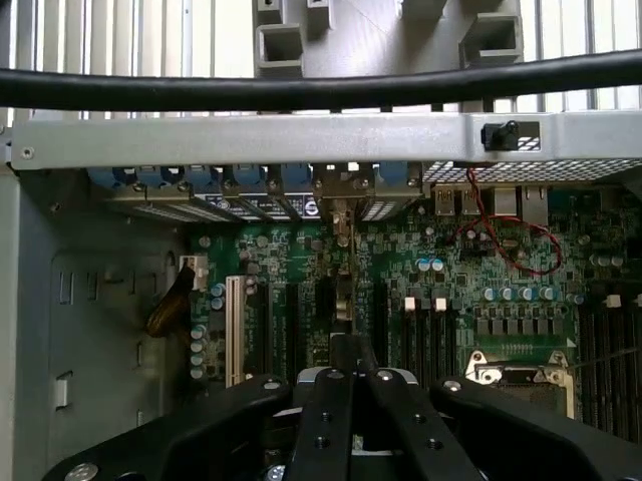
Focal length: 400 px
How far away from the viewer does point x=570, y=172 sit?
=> The depth is 21.5 centimeters.
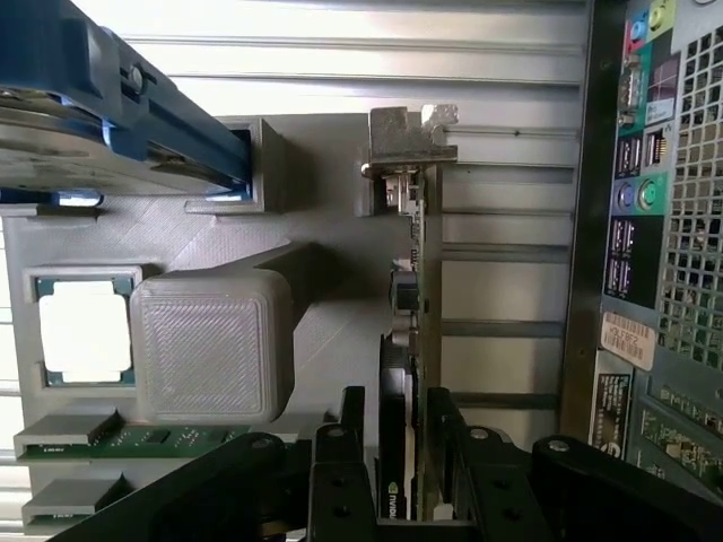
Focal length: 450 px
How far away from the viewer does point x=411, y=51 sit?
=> The depth is 21.5 centimeters.
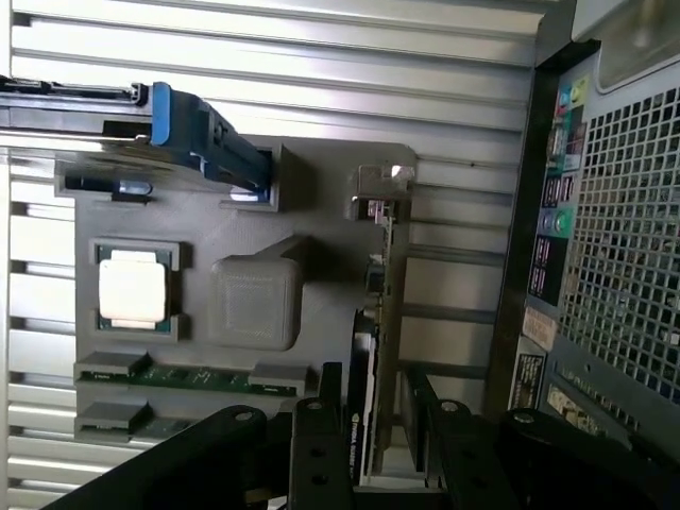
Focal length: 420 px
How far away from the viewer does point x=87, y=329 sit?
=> The depth is 27.6 centimeters.
